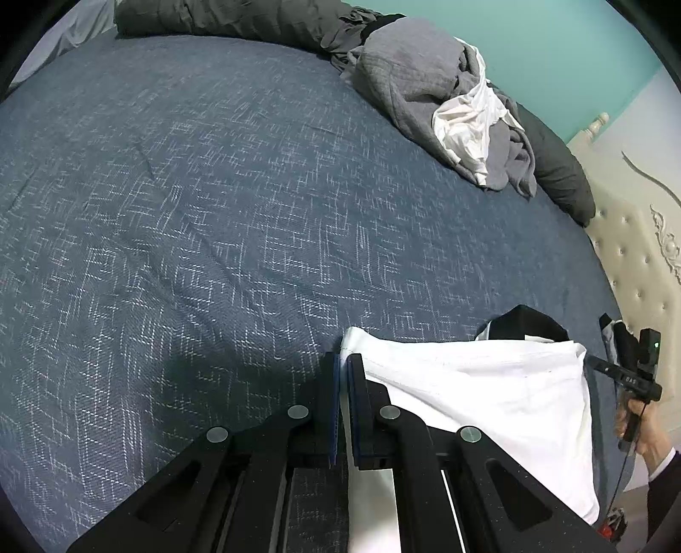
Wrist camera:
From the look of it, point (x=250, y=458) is 6.3 cm from the camera.
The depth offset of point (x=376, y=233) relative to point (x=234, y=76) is -4.1 cm.
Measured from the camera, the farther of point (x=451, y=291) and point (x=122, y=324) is point (x=451, y=291).
